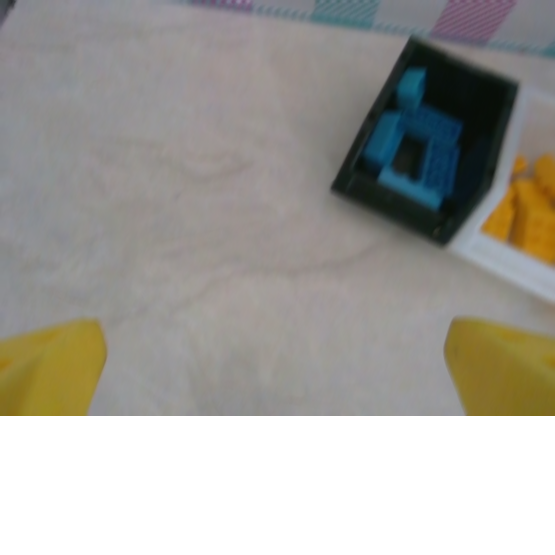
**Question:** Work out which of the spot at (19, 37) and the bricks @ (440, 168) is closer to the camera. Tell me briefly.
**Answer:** The bricks @ (440, 168), by the look of it.

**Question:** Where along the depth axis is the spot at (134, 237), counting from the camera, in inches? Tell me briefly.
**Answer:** Roughly 12.6 in.

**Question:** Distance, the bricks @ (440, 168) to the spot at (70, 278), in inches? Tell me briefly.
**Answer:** Best guess: 14.7 in.

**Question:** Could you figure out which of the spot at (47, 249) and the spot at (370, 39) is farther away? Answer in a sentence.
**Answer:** The spot at (370, 39) is further.

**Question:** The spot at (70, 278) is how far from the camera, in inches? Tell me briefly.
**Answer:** Maybe 11.8 in.

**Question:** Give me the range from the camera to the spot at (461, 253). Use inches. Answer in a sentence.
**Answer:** I'd say 12.2 in.

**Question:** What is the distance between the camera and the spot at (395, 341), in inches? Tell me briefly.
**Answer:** 11.9 in or so.

